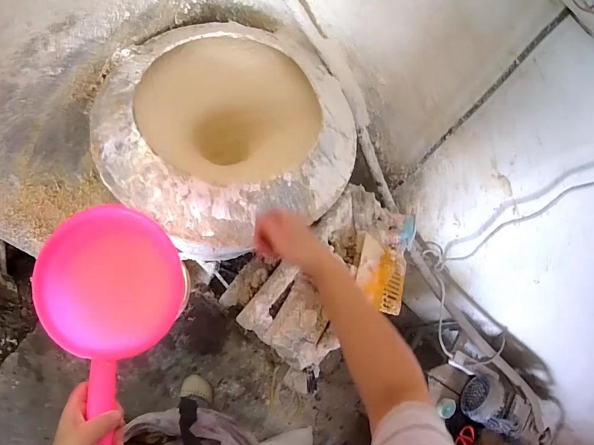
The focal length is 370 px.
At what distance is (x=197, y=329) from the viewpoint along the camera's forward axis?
4.125 feet

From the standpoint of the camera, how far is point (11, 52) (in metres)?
0.400

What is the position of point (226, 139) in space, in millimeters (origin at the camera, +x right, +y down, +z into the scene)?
(-152, -188, 812)

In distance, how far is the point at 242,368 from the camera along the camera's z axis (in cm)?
127.3

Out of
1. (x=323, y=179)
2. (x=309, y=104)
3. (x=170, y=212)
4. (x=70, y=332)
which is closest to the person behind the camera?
(x=70, y=332)

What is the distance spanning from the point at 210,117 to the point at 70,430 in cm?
62.0

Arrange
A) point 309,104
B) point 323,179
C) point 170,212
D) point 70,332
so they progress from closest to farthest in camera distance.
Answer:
point 70,332
point 170,212
point 323,179
point 309,104

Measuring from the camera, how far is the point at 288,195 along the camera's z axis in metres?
0.628

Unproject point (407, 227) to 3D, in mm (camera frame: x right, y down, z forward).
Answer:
(243, 6, 791)

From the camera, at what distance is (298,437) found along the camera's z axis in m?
1.210

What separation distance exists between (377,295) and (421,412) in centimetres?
41.3

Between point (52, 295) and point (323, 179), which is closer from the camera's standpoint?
point (52, 295)

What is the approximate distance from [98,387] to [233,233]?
1.110 feet

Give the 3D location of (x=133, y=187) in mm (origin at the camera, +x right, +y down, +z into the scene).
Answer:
(-268, -63, 572)

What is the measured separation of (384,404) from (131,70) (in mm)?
692

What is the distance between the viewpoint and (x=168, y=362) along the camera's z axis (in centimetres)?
119.4

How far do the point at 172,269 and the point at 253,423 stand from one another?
108.1 cm

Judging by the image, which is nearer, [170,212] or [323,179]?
[170,212]

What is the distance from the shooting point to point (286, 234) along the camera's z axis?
0.478 m

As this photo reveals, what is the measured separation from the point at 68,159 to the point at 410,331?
4.291 ft

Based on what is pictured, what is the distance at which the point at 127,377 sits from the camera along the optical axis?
114.1 centimetres

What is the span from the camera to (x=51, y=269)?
355 mm
